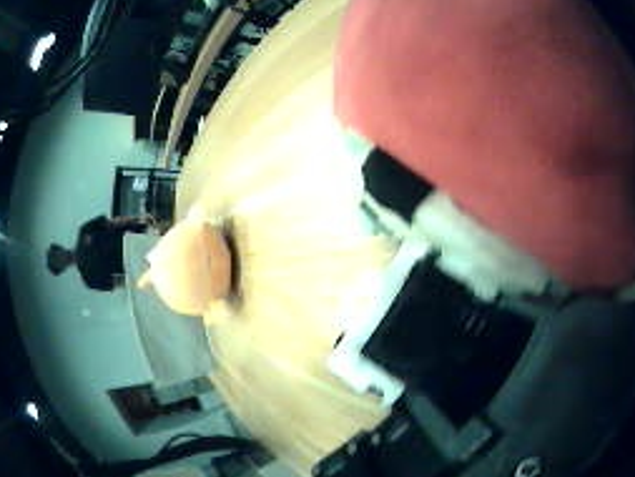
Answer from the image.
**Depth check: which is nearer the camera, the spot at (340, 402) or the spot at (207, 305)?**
spot at (340, 402)

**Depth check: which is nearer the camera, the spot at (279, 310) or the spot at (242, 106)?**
spot at (279, 310)

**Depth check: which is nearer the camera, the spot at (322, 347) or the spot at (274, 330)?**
spot at (322, 347)

